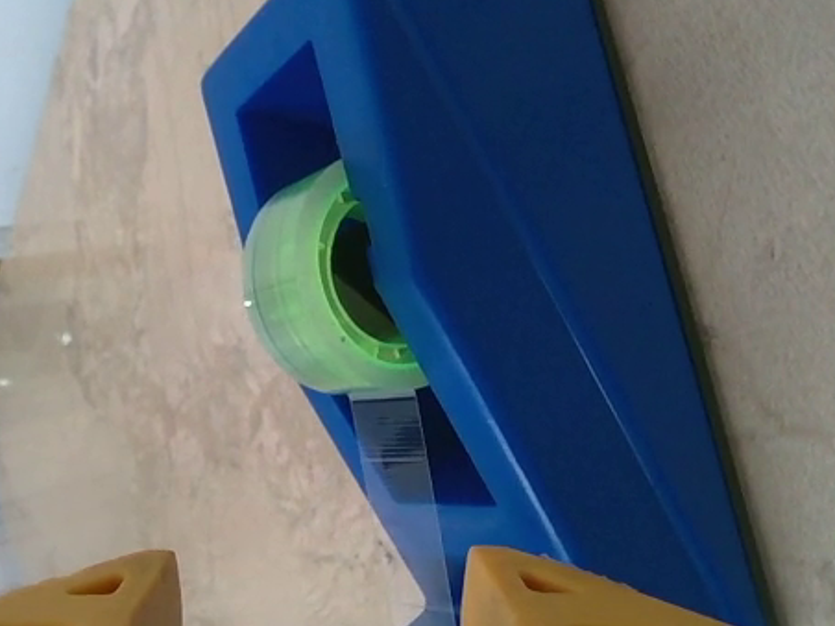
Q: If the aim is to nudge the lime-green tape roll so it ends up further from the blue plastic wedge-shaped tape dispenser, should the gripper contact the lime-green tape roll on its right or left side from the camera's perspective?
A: Right
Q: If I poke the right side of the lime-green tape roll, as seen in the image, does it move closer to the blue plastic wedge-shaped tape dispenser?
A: No
